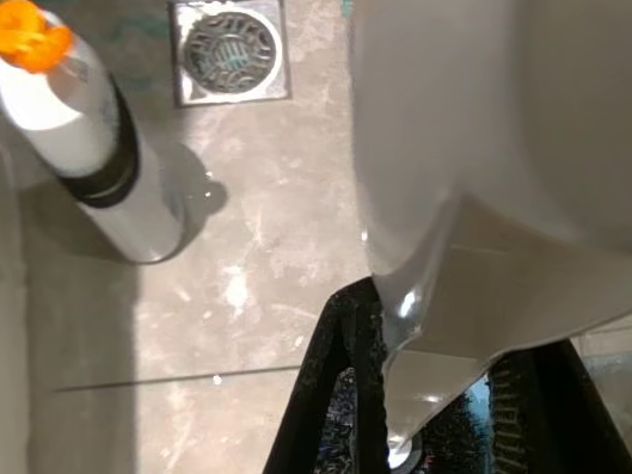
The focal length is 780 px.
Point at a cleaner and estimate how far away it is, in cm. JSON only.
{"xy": [55, 90], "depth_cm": 41.4}
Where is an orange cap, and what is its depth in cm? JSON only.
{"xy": [24, 38], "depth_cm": 39.0}
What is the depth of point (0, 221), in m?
0.634
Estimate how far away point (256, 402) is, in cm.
62.5
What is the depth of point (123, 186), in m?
0.508
